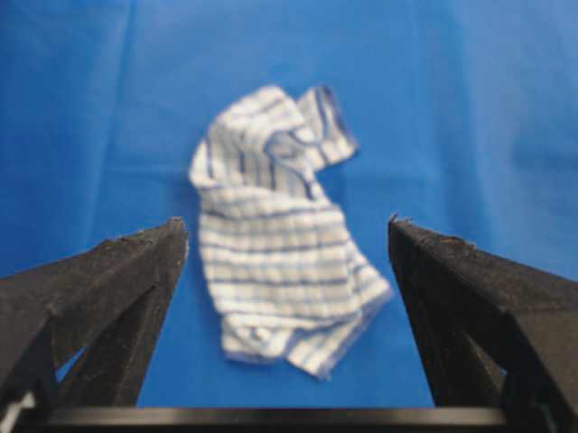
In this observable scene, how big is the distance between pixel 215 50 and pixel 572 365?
48.5cm

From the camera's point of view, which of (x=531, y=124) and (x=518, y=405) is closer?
(x=518, y=405)

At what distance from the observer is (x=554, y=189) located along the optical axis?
44.1cm

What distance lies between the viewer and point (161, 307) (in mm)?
147

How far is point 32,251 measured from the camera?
0.447 m

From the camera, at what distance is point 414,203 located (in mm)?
445

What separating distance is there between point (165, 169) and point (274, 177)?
9.2cm

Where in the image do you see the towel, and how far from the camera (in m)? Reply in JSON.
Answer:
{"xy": [275, 234], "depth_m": 0.423}

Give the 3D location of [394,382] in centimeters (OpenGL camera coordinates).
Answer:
(7.7, -11.4, -38.2)

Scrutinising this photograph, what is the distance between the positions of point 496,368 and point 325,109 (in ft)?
1.253

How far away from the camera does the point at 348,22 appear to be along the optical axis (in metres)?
0.531

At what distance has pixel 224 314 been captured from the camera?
15.89 inches

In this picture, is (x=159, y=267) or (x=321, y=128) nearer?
(x=159, y=267)

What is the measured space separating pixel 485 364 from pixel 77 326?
0.086m

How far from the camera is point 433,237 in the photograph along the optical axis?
5.53 inches

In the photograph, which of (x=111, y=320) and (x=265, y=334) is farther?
(x=265, y=334)

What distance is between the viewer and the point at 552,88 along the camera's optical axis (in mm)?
481

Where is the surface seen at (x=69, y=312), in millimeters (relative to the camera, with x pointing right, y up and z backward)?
(-35, -17, -97)
